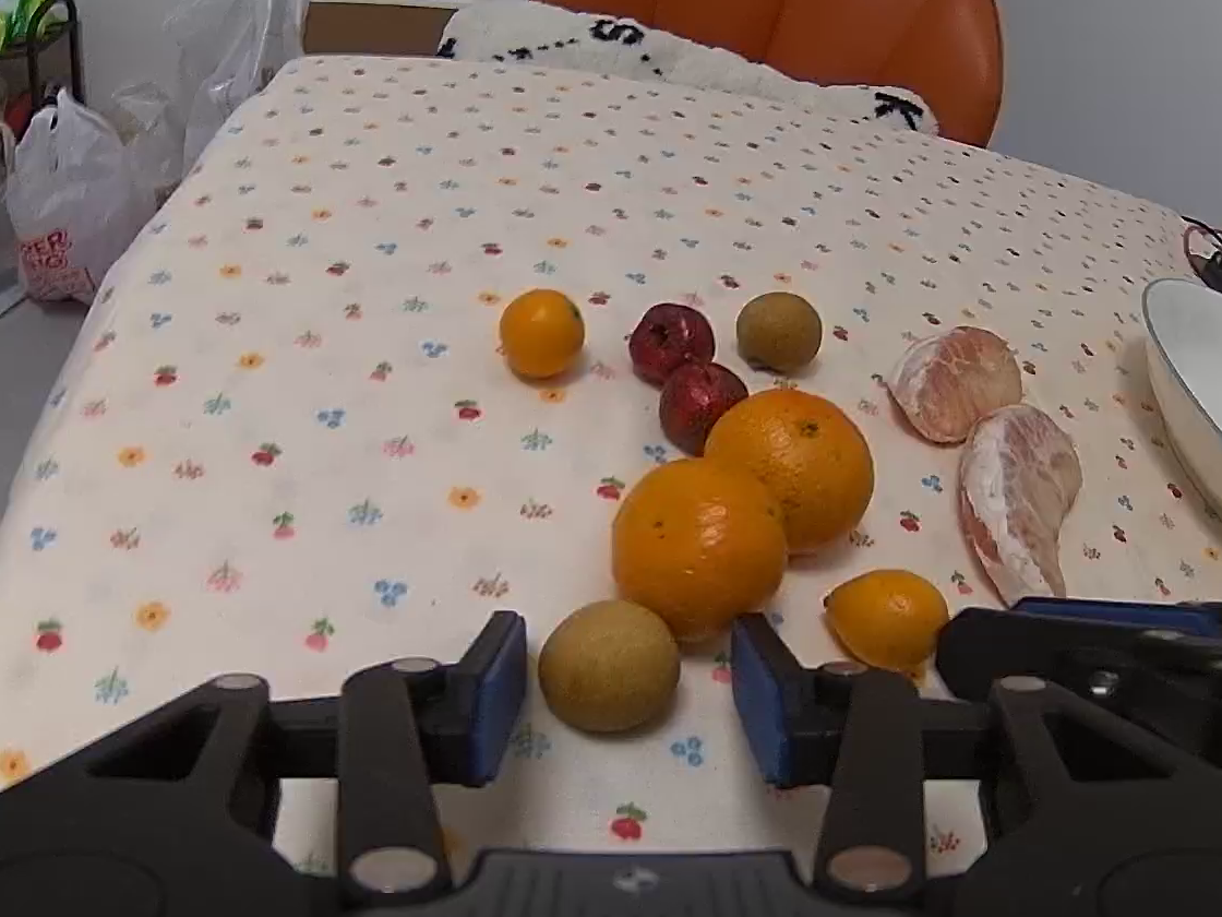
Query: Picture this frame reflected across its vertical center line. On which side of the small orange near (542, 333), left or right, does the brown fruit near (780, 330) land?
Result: left
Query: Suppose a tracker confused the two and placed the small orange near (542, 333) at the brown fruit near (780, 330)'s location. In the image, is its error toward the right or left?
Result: right
